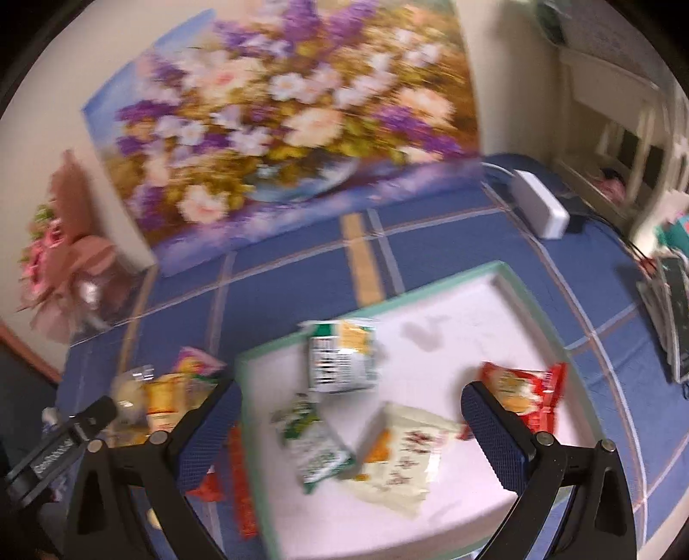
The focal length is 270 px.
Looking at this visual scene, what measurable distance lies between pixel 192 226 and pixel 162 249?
8.5 cm

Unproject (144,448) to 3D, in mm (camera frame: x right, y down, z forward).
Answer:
(-60, 42, 51)

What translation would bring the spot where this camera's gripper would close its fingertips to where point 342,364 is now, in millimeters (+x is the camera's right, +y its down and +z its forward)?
(-6, 15, 90)

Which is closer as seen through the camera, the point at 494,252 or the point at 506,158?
the point at 494,252

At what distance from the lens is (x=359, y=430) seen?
212 millimetres

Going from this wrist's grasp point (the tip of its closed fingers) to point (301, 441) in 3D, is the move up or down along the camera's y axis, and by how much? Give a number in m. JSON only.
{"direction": "down", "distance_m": 0.076}

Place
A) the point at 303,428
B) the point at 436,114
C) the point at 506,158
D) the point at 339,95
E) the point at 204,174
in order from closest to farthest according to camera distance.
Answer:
the point at 303,428, the point at 339,95, the point at 436,114, the point at 204,174, the point at 506,158

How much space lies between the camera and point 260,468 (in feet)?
0.650

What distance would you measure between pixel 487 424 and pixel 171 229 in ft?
1.587

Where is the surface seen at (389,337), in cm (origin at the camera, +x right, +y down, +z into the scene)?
(4.0, 3.3, 25.8)

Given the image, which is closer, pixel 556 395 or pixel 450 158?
pixel 556 395

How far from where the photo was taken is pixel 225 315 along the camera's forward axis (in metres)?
0.331

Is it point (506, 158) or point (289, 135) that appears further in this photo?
point (506, 158)

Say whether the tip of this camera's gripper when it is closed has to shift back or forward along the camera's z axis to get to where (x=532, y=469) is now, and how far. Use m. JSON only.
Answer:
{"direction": "back", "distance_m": 0.080}

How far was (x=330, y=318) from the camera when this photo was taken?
0.952ft

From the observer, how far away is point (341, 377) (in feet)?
0.701

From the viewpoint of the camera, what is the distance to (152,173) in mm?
291

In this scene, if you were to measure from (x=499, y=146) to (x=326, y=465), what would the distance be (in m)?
0.610

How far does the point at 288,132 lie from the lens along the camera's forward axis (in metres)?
0.296

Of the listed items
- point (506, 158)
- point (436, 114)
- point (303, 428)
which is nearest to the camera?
point (303, 428)

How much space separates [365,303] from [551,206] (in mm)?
277

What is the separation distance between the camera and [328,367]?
21.8 centimetres

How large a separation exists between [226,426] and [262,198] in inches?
13.77

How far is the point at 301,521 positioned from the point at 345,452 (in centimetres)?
8.4

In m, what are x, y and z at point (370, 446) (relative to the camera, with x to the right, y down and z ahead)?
(0.019, 0.122, 0.202)

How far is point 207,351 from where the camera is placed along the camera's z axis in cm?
30.3

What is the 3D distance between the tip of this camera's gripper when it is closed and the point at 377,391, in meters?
0.112
